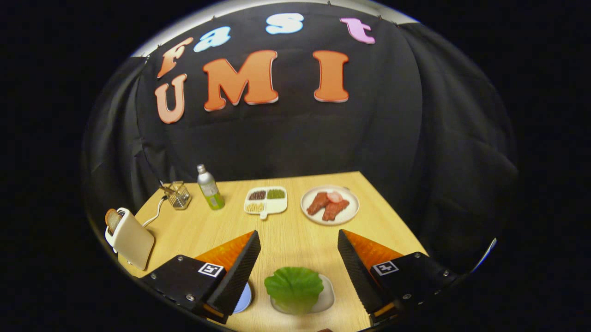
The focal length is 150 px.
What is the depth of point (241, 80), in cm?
48.0
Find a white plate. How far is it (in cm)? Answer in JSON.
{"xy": [347, 213], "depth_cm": 44.1}
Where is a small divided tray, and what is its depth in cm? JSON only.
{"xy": [274, 204], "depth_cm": 51.1}
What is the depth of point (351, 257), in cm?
9.9
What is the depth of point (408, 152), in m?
0.649
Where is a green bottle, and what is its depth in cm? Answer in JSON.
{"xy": [206, 181], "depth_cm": 43.1}
